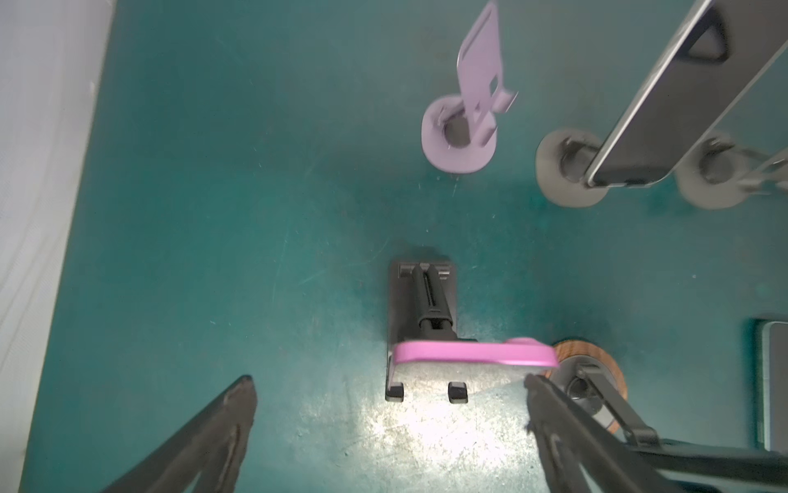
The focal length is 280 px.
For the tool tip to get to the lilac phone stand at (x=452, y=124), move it seven centimetres to the right, six centimetres up and twenty-six centimetres forward.
